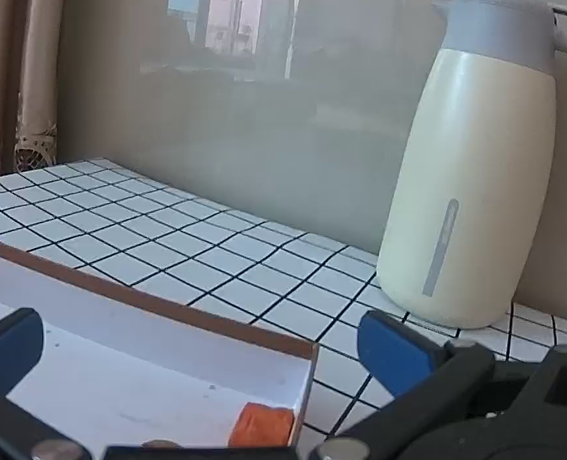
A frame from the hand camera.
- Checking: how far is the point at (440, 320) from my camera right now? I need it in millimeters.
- ~391 millimeters
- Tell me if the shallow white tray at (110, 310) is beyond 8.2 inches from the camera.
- yes
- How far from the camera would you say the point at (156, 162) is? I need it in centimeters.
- ~64.8 centimeters
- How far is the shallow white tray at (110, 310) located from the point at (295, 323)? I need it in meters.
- ~0.147 meters
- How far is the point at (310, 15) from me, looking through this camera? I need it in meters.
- ~0.508 meters
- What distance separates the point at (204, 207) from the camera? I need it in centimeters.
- ~56.1 centimeters
